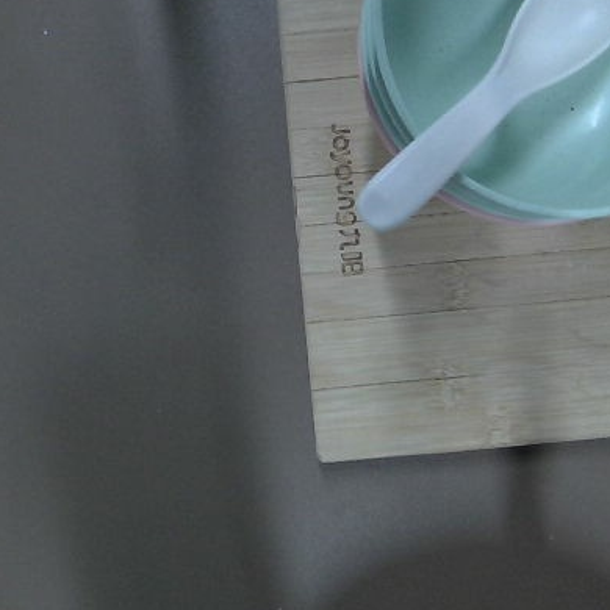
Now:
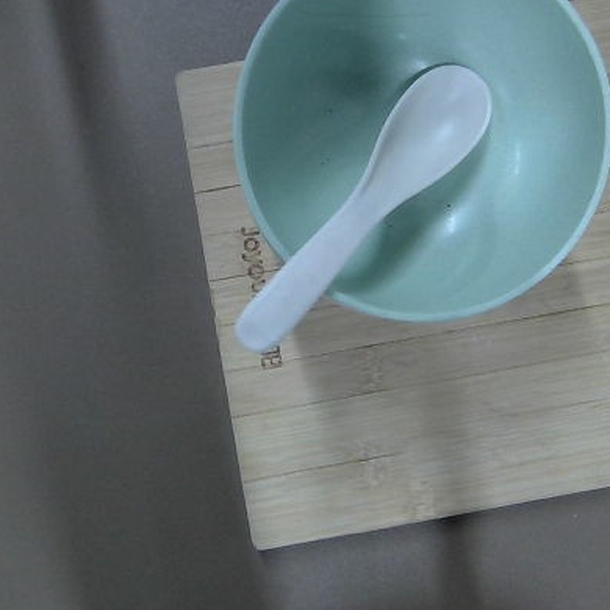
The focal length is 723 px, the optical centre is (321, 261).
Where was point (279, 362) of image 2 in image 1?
[360, 269]
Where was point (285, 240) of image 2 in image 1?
[409, 119]
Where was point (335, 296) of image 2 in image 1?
[464, 180]
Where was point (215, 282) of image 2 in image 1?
[299, 179]
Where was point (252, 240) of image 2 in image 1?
[342, 138]
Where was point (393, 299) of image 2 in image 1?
[519, 193]
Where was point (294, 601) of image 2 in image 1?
[354, 518]
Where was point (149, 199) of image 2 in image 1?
[233, 87]
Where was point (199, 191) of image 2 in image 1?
[289, 81]
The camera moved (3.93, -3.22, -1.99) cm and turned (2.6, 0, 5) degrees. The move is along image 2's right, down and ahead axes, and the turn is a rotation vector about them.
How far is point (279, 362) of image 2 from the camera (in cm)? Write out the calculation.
Same point in image 1: (360, 269)
Lens distortion: small
Corrected for the turn = (360, 269) rotated by (-2.6, 0, -5) degrees = (362, 298)
Disparity in x = 362 - 279 = 83 px
Pixels from centre = 362 - 321 = 41 px
Depth = (focal length * move right - pixels from centre * move ahead) / disparity = (723 * 3.93 - 41 * (-1.99)) / 83 = (2841.39 - (-81.59)) / 83 = 2922.98 / 83 = 35.2 cm
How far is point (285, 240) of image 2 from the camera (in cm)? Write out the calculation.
Same point in image 1: (409, 119)
Lens distortion: small
Corrected for the turn = (409, 119) rotated by (-2.6, 0, -5) degrees = (397, 146)
Disparity in x = 397 - 285 = 112 px
Pixels from centre = 397 - 321 = 76 px
Depth = (focal length * move right - pixels from centre * move ahead) / disparity = (723 * 3.93 - 76 * (-1.99)) / 112 = (2841.39 - (-151.24)) / 112 = 2992.63 / 112 = 26.7 cm
